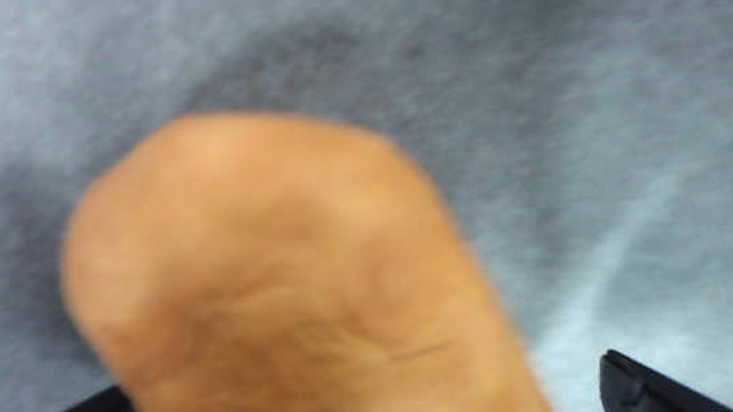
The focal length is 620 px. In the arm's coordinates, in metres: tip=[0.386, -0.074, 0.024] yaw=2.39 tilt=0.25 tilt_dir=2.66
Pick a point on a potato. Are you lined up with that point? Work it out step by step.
Potato: at (313, 345)
Where the gripper would land: (392, 374)
Offset right in the picture ≈ -0.020 m
Offset up in the picture ≈ 0.021 m
Picture right, in the arm's axes = (cos(yaw), sin(yaw)) = (cos(2.39), sin(2.39)) = (-0.731, 0.683)
Picture up, in the arm's axes = (-sin(yaw), cos(yaw)) = (-0.683, -0.731)
Move = offset right × picture right + offset up × picture up = -0.020 × (-0.731, 0.683) + 0.021 × (-0.683, -0.731) = (0.000, -0.029) m
Goal = tip + move = (0.386, -0.074) + (0.000, -0.029) = (0.386, -0.103) m
Distance to move = √(0.000² + (-0.029)²) = 0.029 m
Lined up (within 0.02 m)? 0.029 ≥ 0.02, so no
